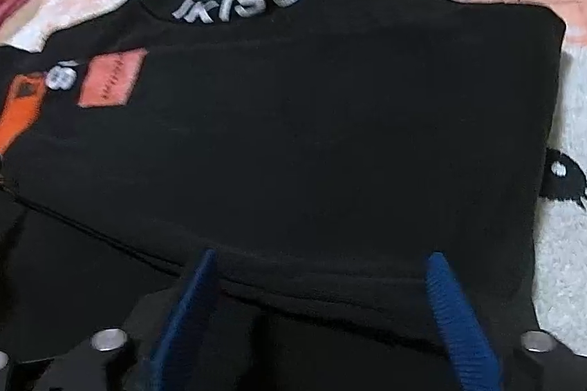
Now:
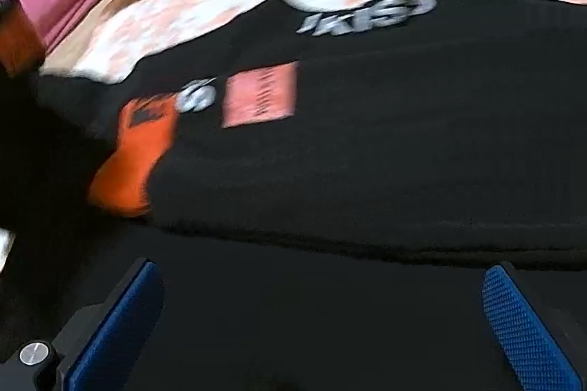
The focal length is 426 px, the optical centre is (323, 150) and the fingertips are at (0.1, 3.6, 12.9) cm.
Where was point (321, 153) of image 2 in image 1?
[124, 143]
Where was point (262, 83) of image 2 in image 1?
[114, 67]
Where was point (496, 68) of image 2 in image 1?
[321, 69]
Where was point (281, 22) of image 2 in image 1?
[160, 6]
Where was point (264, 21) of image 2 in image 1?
[148, 4]
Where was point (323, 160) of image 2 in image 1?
[121, 151]
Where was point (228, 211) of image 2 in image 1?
[40, 188]
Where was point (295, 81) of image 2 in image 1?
[138, 68]
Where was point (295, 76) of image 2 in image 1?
[140, 63]
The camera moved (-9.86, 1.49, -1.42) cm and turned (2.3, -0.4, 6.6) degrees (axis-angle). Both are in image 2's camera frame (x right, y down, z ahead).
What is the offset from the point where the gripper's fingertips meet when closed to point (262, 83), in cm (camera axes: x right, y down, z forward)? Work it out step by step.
Same point in image 1: (114, 67)
Lens distortion: too large to triangulate
Depth ≈ 26.6 cm
Right of the camera = (x − centre x) × depth ÷ focal length = (262 − 323) × 26.6 ÷ 426 = -3.8 cm
Down from the camera = (y − centre y) × depth ÷ focal length = (83 − 150) × 26.6 ÷ 426 = -4.2 cm
Offset = (right, down, depth) − fingertips = (-3.8, -4.2, 26.6) − (0.1, 3.6, 12.9) = (-3.9, -7.8, 13.7) cm
Would closing now pinch that exact spot? no
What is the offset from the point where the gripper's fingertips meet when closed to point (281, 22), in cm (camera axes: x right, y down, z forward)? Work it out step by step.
Same point in image 1: (160, 6)
Lens distortion: too large to triangulate
Depth ≈ 30.7 cm
Right of the camera ≈ -3.2 cm
Down from the camera ≈ -9.6 cm
Offset = (right, down, depth) − fingertips = (-3.2, -9.6, 30.7) − (0.1, 3.6, 12.9) = (-3.3, -13.2, 17.8) cm
Would closing now pinch that exact spot? no
